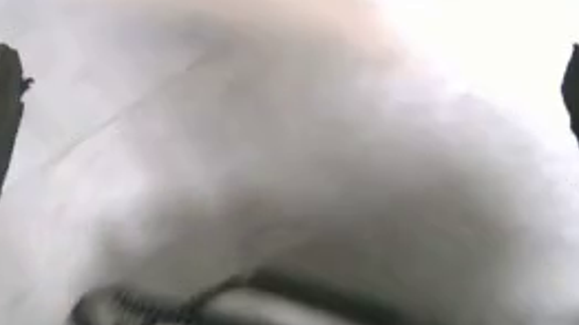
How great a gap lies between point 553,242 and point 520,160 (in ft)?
0.28

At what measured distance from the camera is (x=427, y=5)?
75.5 centimetres

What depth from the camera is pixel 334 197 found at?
2.650 feet

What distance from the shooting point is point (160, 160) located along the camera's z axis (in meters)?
0.88

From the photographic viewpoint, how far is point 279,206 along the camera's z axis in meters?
0.83

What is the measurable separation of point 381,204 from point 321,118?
0.11 meters

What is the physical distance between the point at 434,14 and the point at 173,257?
414 mm

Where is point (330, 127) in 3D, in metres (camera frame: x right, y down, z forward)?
(0.044, -0.040, 0.802)

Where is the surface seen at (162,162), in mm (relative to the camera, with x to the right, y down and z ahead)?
(-155, -1, 876)

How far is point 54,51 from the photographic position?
35.76 inches

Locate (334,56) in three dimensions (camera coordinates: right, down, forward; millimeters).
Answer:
(49, -117, 789)

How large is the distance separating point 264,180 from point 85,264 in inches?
10.65

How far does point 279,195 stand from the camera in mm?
828

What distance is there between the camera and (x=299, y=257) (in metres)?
0.83

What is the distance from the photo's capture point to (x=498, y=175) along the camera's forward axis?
0.75 metres

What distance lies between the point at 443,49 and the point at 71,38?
46.4cm

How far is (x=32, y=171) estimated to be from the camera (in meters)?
0.95

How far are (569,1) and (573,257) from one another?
25.1cm
